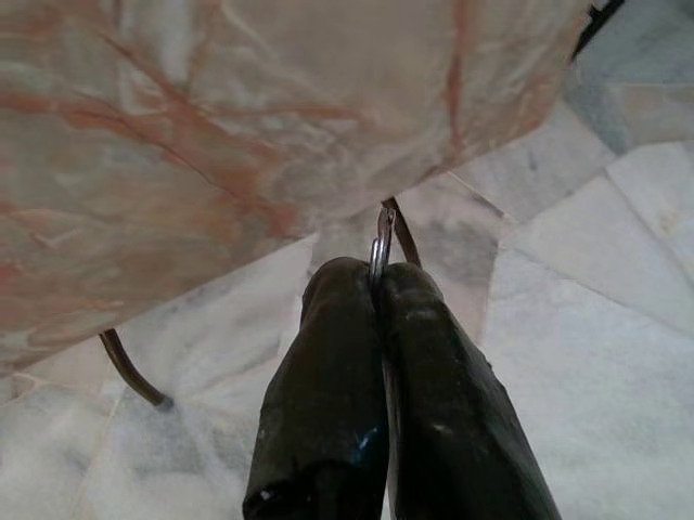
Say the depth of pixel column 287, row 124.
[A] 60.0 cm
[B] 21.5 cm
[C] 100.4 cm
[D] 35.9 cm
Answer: [D]
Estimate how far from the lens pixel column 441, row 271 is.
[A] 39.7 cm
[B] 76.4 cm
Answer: [B]
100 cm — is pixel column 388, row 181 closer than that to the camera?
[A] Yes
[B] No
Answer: [A]
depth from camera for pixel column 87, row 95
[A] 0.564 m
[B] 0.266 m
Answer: [B]
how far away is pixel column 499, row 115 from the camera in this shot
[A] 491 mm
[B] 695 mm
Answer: [A]
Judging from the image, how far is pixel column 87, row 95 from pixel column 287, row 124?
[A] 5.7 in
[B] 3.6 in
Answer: [A]
